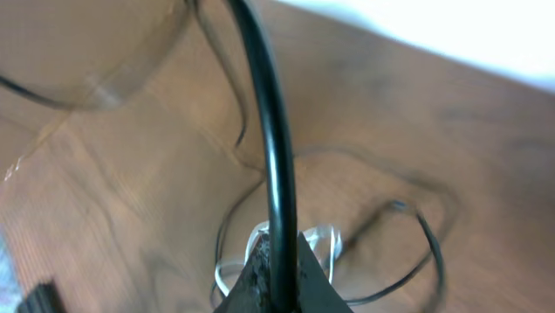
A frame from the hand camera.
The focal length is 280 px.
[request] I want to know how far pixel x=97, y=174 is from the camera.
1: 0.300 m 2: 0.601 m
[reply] 2
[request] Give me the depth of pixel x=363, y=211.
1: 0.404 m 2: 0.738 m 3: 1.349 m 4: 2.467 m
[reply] 1
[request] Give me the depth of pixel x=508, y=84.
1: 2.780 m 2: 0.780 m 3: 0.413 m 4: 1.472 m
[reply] 3
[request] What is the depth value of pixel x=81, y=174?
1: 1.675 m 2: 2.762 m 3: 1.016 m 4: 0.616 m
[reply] 4
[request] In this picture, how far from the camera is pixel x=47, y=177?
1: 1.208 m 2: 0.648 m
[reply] 2
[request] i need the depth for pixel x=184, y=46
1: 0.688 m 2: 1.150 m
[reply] 1
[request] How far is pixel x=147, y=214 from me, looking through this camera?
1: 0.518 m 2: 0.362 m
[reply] 1
